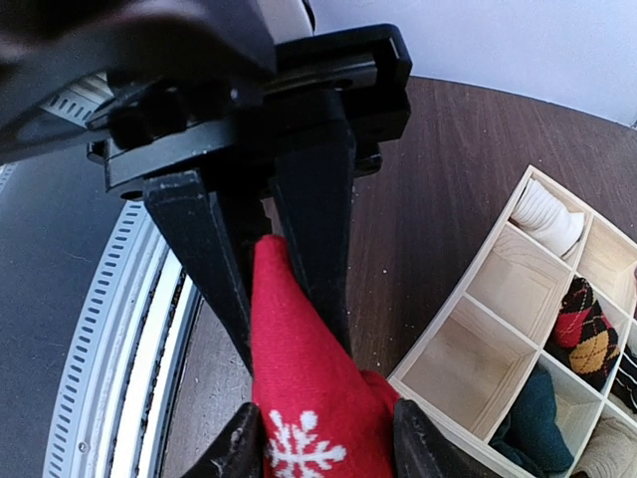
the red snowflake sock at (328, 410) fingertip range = 0.022 meters
